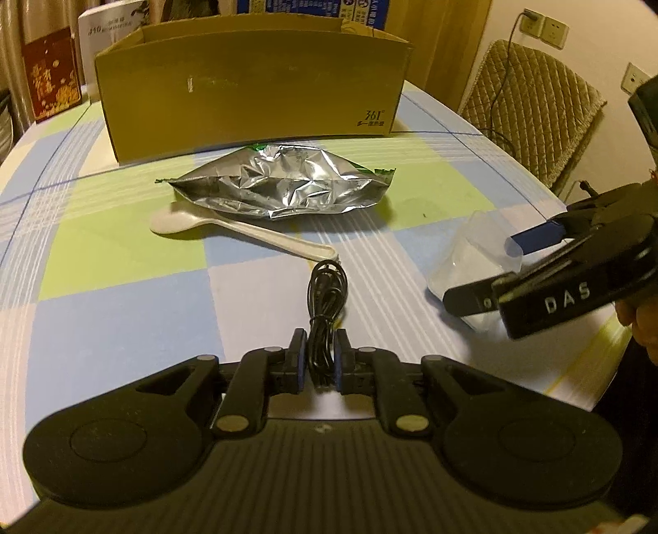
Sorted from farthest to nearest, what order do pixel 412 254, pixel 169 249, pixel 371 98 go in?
pixel 371 98
pixel 412 254
pixel 169 249

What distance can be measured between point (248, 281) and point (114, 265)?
4.27 inches

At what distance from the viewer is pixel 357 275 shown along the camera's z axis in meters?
0.214

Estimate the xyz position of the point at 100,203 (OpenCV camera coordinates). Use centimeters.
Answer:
(-21.5, -5.5, 23.4)

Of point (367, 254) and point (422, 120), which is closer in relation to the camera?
point (367, 254)

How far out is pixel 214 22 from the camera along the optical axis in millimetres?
338

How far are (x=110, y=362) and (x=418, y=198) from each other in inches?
11.48

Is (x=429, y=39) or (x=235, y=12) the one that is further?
(x=429, y=39)

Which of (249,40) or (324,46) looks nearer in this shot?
(249,40)

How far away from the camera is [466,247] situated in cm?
24.1

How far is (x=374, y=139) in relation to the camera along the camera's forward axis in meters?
0.365

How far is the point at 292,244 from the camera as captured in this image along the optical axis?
22.0 centimetres

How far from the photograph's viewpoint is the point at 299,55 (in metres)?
0.256

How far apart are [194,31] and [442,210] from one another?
0.436 metres

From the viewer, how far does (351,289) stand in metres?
0.206

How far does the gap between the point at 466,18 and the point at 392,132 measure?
0.781 metres

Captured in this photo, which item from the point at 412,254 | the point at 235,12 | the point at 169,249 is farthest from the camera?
the point at 235,12

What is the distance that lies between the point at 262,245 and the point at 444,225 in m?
0.164

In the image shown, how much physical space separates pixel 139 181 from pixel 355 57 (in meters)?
0.259

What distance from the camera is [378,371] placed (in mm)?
89

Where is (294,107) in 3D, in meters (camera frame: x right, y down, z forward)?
(-0.032, -0.168, 0.304)

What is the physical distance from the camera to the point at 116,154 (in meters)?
0.266

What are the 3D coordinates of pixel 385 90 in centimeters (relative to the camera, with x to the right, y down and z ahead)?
(7.2, -20.1, 31.7)
